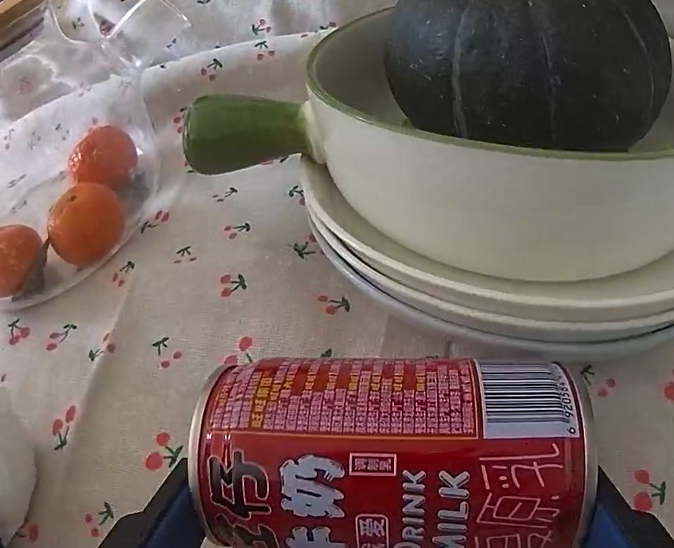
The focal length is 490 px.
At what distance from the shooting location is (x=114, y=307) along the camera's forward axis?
0.618 feet

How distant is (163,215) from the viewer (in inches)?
8.80

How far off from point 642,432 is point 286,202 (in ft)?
0.543

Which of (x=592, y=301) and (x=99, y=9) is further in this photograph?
(x=99, y=9)

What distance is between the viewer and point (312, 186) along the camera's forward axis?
0.535ft

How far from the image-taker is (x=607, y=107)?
115 millimetres

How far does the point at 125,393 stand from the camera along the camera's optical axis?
0.160 metres

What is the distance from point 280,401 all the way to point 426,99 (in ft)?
0.309

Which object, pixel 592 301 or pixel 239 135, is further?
pixel 239 135

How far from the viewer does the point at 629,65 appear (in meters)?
0.111

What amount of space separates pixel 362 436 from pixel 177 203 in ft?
0.566

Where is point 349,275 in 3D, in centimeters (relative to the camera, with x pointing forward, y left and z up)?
(15.1, -0.4, -0.1)

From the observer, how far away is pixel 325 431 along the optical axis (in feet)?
0.305

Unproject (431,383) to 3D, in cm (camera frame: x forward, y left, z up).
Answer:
(9.9, -2.0, -2.3)

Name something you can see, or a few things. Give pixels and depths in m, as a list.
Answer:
- red milk can (393, 461): 0.088 m

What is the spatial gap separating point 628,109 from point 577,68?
0.82 inches

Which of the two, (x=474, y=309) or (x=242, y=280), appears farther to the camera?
(x=242, y=280)

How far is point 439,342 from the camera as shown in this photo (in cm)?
15.9
